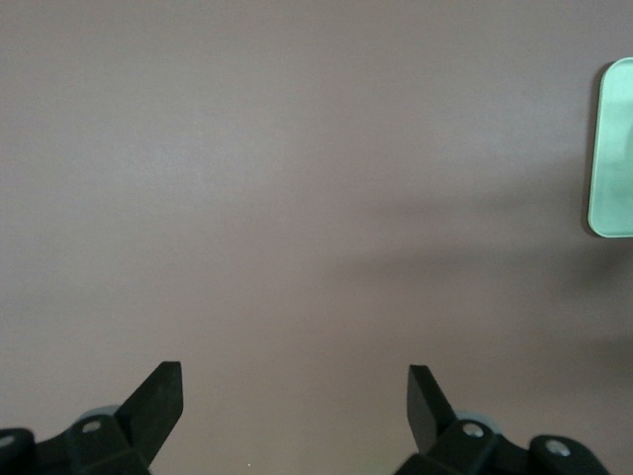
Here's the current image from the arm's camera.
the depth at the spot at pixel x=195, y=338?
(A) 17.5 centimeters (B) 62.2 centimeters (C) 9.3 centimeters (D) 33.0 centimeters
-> (B) 62.2 centimeters
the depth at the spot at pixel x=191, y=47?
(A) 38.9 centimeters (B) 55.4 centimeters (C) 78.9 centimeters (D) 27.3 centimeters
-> (B) 55.4 centimeters
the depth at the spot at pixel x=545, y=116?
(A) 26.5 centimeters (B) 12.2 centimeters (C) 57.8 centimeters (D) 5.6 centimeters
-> (C) 57.8 centimeters
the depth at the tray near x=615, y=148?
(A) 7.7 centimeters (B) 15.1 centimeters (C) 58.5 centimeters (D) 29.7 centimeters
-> (C) 58.5 centimeters
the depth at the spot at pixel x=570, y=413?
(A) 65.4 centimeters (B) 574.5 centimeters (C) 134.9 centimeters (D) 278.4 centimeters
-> (A) 65.4 centimeters
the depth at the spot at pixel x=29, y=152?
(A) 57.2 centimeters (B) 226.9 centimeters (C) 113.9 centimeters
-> (A) 57.2 centimeters
